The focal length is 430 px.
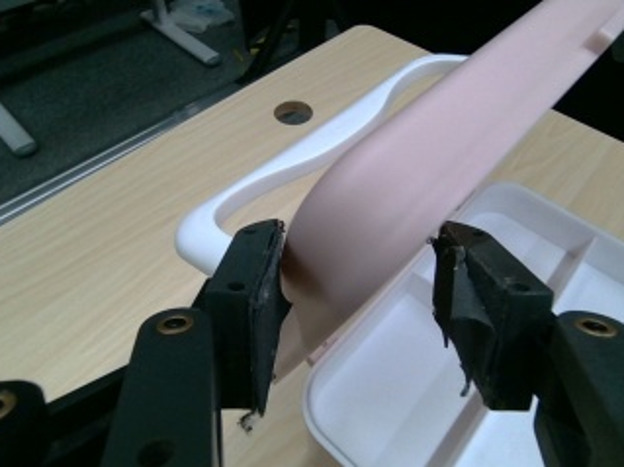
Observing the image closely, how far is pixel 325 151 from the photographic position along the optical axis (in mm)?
162

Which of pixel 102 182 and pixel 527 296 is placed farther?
pixel 102 182

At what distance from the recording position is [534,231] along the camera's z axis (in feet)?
0.979

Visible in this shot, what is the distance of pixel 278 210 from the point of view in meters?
0.446

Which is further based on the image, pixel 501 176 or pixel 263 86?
pixel 263 86

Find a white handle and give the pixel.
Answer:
(302,167)

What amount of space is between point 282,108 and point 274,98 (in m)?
0.018

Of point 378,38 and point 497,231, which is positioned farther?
point 378,38

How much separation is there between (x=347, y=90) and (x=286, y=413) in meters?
0.419

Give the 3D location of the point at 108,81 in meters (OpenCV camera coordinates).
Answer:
(-0.798, -0.599, 1.684)

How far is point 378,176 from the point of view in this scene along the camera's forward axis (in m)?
0.081

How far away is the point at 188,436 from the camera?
0.050m

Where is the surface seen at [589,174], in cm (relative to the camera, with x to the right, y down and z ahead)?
(32.7, -6.9, 48.8)

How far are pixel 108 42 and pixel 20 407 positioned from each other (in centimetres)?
215.6

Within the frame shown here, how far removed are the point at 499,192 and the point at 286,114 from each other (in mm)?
329

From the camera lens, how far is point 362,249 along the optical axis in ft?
0.276

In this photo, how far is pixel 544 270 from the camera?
28.4 centimetres

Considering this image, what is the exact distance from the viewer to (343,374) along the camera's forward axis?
0.776ft
